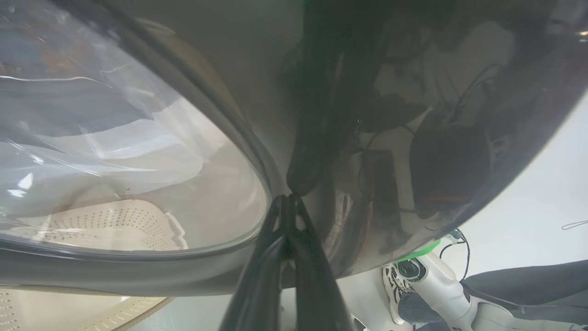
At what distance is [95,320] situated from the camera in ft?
1.306

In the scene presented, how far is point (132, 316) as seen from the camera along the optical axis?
39.2 centimetres
